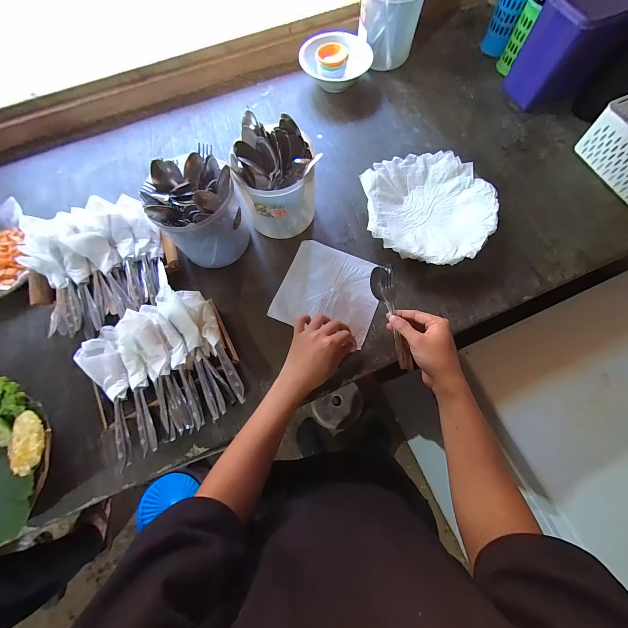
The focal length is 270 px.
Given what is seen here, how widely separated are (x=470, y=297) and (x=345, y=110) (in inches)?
20.87

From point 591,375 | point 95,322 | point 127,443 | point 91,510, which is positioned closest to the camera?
point 127,443

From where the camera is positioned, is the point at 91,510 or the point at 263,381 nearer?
the point at 263,381

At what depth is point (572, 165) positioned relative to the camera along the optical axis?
0.604 meters

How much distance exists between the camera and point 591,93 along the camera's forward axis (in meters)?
0.622

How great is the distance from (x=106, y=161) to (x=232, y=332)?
509 mm

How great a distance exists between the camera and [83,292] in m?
0.474

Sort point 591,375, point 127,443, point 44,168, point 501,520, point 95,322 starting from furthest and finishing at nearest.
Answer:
1. point 44,168
2. point 591,375
3. point 95,322
4. point 127,443
5. point 501,520

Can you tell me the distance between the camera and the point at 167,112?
2.209 ft

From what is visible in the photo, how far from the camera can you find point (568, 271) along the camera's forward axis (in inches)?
20.73

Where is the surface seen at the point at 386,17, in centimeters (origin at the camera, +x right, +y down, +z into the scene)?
(17.1, -70.2, 65.0)

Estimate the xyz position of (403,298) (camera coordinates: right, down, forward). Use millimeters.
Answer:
(168, -30, 516)

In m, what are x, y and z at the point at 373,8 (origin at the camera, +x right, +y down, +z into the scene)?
(0.142, -0.725, 0.652)

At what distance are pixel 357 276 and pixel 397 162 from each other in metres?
0.256

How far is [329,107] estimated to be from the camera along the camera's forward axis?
66.8 centimetres

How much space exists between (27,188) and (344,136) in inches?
29.13

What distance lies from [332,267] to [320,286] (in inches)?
1.78

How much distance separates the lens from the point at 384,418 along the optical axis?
4.482 feet

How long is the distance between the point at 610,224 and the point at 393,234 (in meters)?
0.457

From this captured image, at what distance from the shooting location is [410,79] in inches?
26.84

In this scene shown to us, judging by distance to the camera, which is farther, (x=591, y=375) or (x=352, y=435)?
(x=352, y=435)

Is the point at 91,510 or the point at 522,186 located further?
the point at 91,510

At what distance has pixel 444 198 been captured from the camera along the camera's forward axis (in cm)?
56.0
